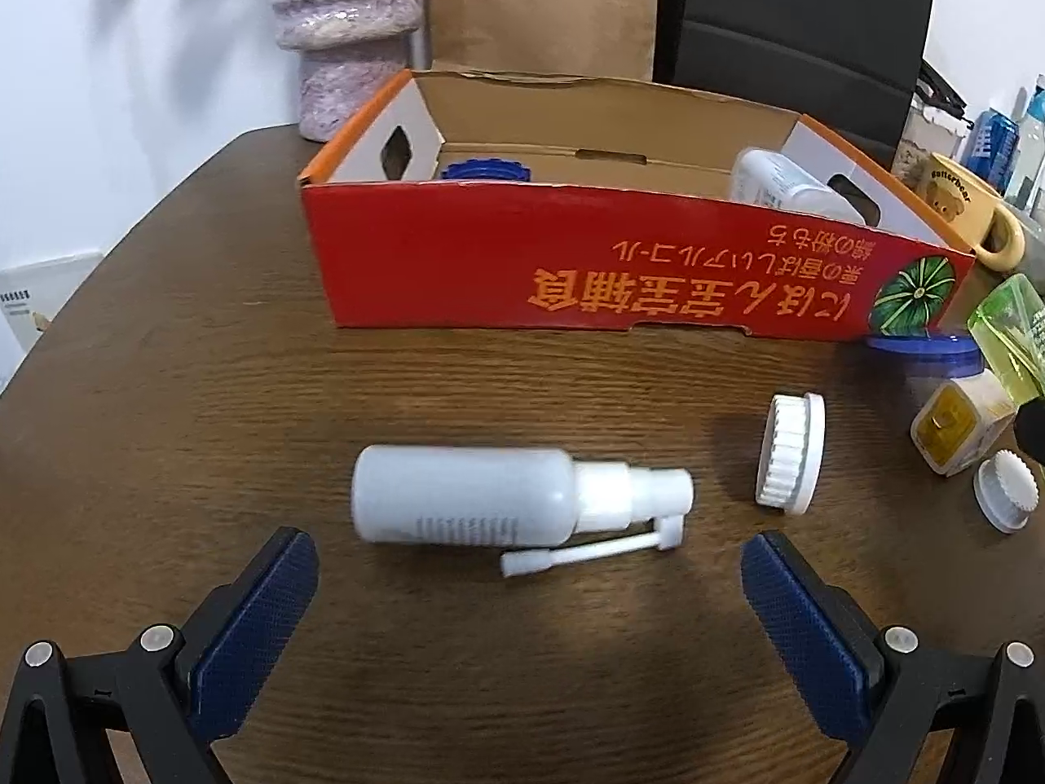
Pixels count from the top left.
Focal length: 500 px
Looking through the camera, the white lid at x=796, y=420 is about 13.9 cm away.
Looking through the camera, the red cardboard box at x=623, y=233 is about 17.7 cm away.
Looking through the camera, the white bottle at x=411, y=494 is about 12.8 cm away.
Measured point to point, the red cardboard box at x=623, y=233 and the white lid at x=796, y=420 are 9.0 cm apart.
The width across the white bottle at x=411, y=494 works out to 2.7 cm.
